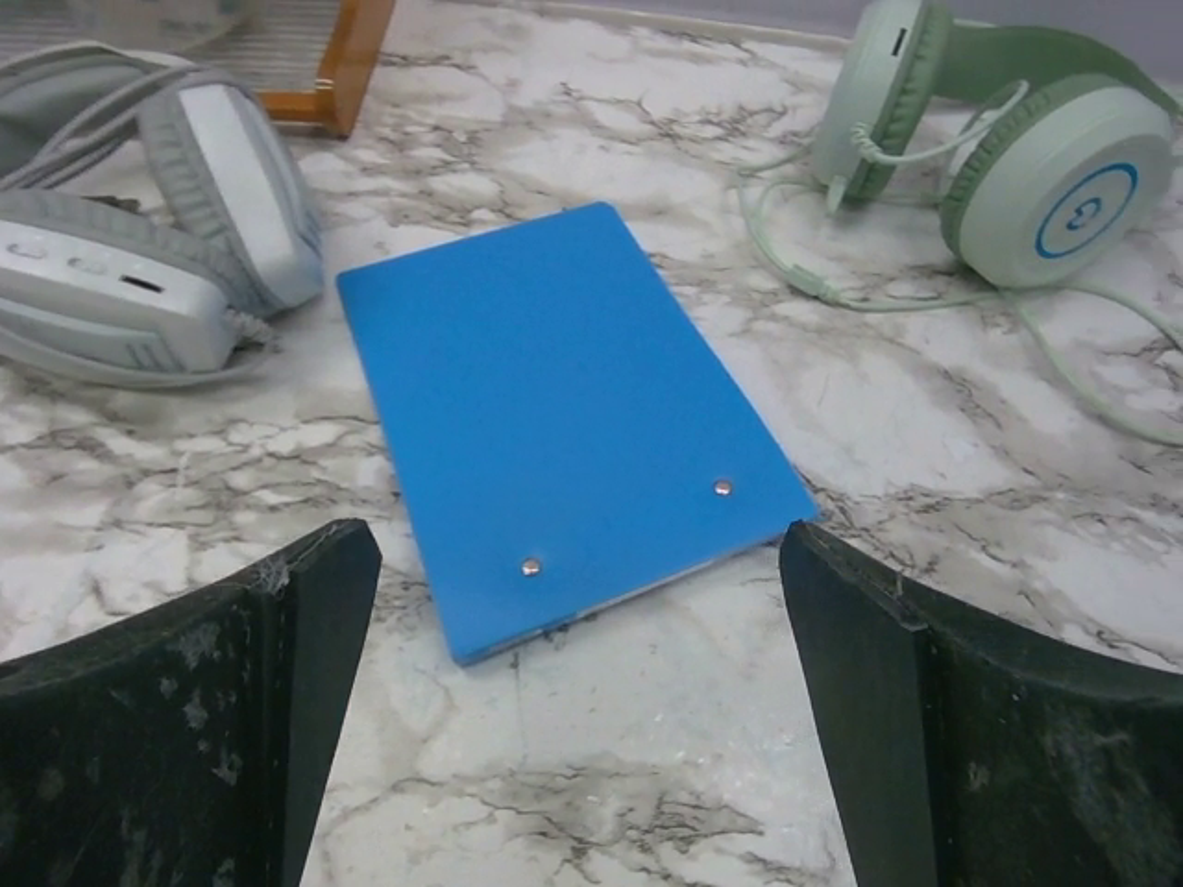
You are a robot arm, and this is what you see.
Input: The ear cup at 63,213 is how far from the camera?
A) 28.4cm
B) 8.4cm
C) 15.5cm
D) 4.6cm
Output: A) 28.4cm
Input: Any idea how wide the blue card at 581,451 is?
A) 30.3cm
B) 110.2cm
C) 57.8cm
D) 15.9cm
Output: D) 15.9cm
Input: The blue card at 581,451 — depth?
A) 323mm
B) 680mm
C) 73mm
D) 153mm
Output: A) 323mm
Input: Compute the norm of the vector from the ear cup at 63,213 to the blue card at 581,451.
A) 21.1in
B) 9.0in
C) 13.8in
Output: B) 9.0in
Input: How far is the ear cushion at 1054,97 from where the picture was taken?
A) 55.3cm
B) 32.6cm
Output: B) 32.6cm
